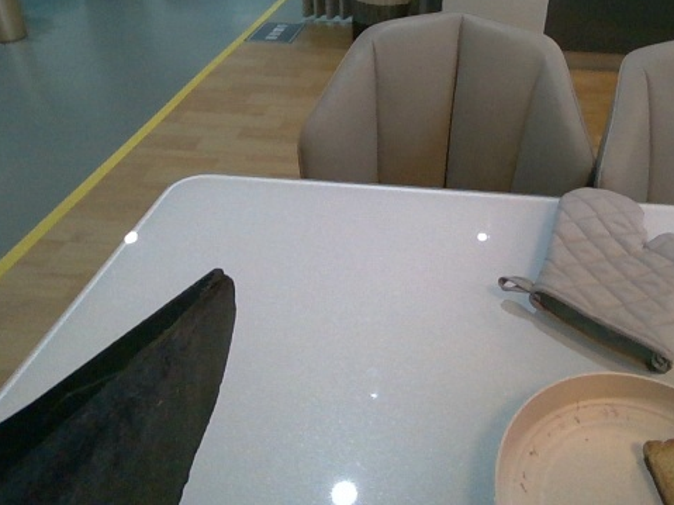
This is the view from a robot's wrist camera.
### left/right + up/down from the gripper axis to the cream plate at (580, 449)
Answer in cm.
12.4 right; 33.6 down

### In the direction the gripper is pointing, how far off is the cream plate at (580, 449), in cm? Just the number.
19.4

